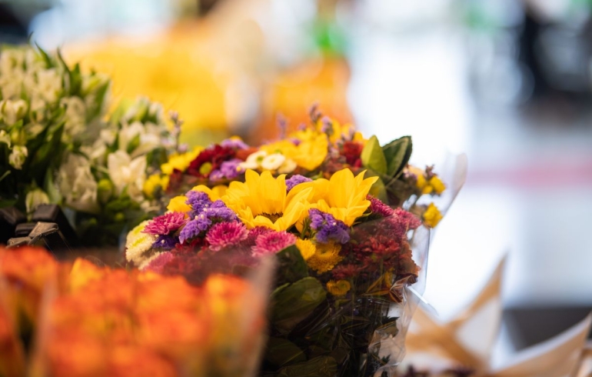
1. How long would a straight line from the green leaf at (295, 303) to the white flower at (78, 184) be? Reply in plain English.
In the real scene, the green leaf at (295, 303) and the white flower at (78, 184) are separated by 42.2 cm, point to point.
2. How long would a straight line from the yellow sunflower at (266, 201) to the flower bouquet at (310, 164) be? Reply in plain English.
In the real scene, the yellow sunflower at (266, 201) and the flower bouquet at (310, 164) are separated by 12.4 cm, point to point.
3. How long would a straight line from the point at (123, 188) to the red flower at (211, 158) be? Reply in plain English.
In the real scene, the point at (123, 188) and the red flower at (211, 158) are separated by 15.9 cm, point to point.
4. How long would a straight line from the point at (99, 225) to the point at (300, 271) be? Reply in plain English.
In the real scene, the point at (99, 225) and the point at (300, 271) are separated by 40.6 cm, point to point.
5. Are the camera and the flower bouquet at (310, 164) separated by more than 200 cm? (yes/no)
no
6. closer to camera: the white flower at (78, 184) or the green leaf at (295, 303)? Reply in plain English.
Of the green leaf at (295, 303) and the white flower at (78, 184), the one nearer the lens is the green leaf.
